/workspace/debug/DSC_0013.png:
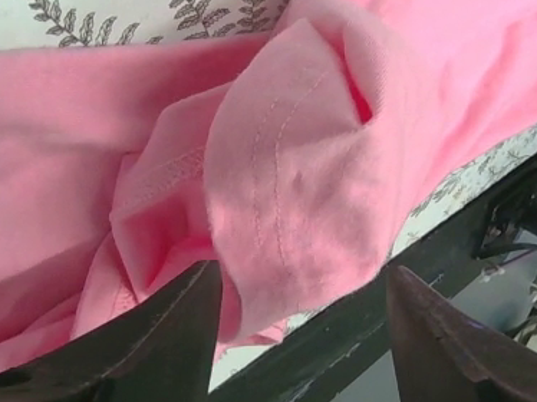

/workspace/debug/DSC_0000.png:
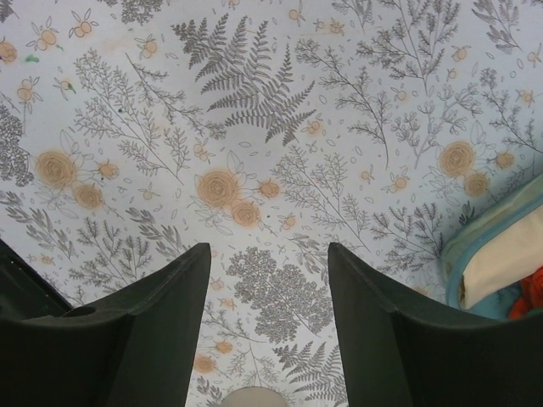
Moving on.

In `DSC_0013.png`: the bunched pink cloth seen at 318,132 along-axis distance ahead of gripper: 2cm
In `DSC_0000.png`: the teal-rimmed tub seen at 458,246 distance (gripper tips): 28cm
